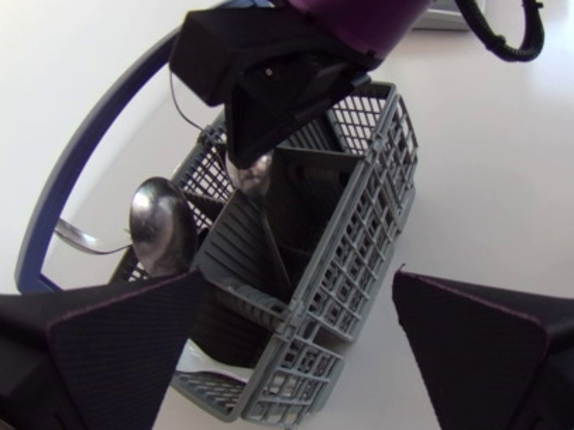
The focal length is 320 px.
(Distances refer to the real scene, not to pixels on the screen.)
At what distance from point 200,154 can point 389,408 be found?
24.1 cm

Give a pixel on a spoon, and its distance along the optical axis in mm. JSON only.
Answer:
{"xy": [160, 223], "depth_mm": 132}

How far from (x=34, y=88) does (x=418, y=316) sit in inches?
28.35

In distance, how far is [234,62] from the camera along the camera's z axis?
0.072 meters

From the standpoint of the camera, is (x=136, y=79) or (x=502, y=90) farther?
(x=502, y=90)

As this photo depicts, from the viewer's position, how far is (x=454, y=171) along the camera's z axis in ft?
0.878

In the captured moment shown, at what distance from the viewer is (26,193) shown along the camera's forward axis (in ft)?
1.649

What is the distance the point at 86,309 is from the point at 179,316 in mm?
43

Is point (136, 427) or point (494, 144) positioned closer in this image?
point (136, 427)

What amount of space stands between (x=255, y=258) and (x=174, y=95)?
596 millimetres

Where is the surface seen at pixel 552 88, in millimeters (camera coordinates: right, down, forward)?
(306, -142, 252)

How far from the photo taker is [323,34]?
4.01 inches

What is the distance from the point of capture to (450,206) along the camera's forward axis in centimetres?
25.2

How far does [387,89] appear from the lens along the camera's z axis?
196 millimetres

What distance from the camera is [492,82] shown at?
11.68 inches

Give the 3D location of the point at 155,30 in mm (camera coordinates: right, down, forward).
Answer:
(-314, -428, 616)

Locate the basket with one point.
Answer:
(325, 234)

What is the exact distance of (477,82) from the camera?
1.007 feet

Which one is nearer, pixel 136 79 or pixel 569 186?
pixel 136 79
